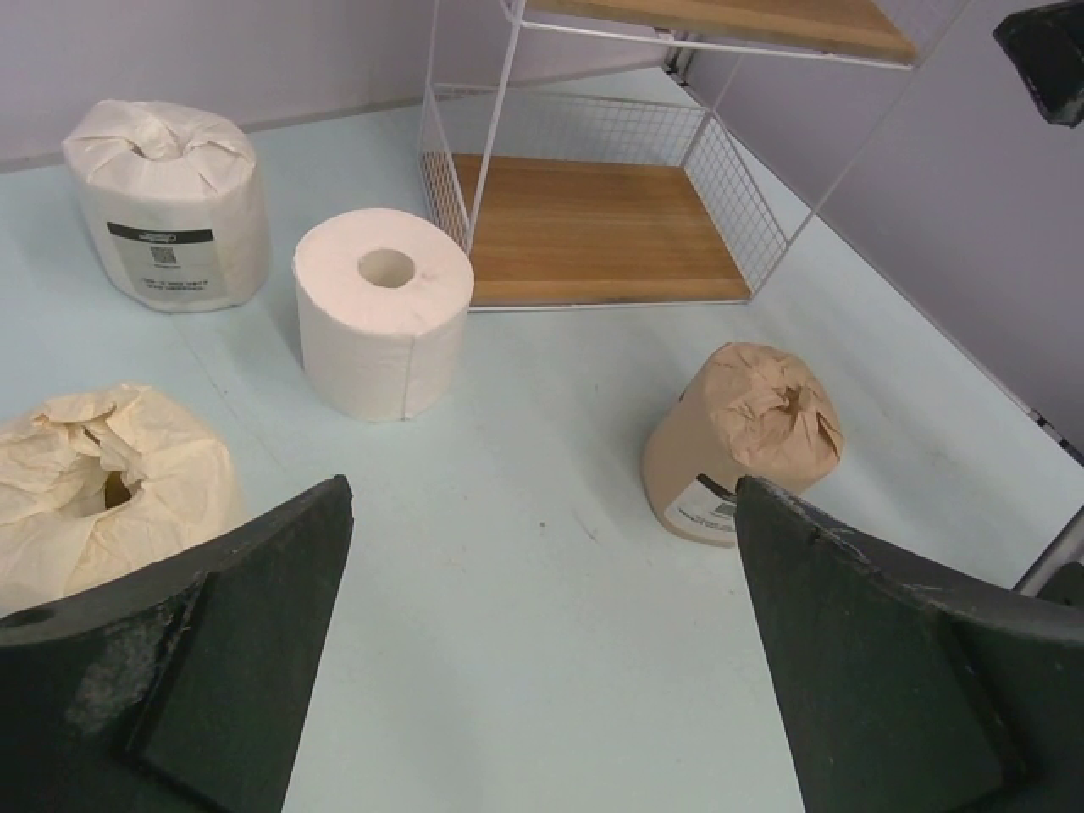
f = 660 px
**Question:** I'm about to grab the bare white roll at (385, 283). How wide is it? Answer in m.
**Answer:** Roughly 0.106 meters

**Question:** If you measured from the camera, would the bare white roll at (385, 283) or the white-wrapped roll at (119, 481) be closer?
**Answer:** The white-wrapped roll

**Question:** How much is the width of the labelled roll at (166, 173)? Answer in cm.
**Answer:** Roughly 10.9 centimeters

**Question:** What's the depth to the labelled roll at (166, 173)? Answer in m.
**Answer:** Roughly 0.405 meters

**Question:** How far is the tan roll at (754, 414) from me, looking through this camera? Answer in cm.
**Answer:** Roughly 40.9 centimeters

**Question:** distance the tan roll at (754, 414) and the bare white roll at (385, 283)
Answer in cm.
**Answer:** Roughly 25.6 centimeters

